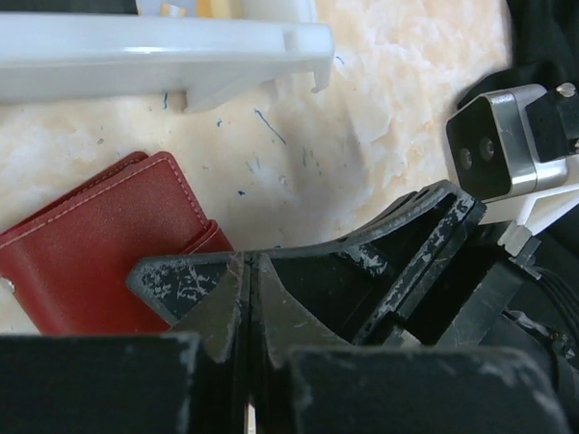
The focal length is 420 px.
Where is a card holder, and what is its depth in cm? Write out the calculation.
Position in the image: (65, 257)
Edges: (29, 315), (200, 209)
Apparent span = √((200 - 29)² + (315 - 209)²) = 201 px
Actual span ≈ 7.8 cm
Distance = focal length · actual span / apparent span = 420 · 7.8 / 201 = 16.3 cm
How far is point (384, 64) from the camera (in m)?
0.262
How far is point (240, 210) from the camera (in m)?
0.206
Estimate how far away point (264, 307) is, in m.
0.097
